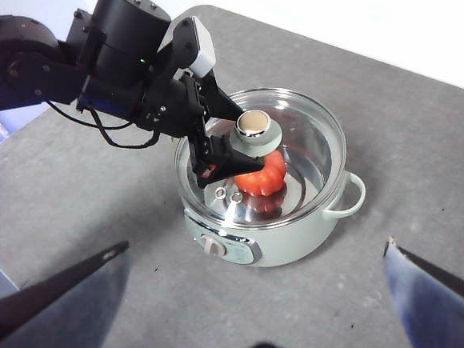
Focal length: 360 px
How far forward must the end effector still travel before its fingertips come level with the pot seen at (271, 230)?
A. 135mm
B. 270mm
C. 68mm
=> B
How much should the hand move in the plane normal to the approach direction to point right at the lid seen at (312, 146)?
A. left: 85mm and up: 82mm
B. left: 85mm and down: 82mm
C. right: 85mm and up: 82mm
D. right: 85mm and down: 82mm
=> D
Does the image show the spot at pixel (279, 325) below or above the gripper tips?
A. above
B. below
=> B
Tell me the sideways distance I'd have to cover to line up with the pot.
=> right: 16mm
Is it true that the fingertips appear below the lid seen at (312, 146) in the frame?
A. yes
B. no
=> A
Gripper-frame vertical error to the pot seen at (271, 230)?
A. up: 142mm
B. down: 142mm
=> B
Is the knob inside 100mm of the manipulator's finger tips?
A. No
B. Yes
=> A
